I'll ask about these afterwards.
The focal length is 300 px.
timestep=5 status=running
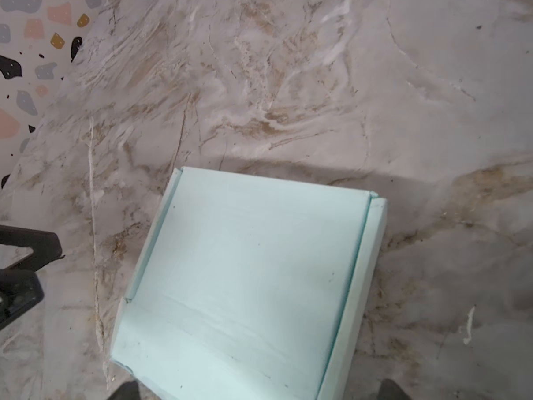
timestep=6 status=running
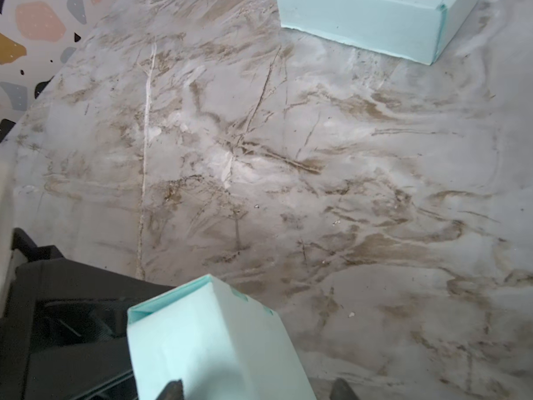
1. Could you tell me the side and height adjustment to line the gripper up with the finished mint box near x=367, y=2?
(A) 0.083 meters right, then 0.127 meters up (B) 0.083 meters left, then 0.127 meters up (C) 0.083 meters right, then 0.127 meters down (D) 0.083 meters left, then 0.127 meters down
(A)
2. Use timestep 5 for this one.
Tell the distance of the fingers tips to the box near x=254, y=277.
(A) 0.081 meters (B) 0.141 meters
(A)
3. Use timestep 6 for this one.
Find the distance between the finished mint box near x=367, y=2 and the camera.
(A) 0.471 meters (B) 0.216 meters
(B)
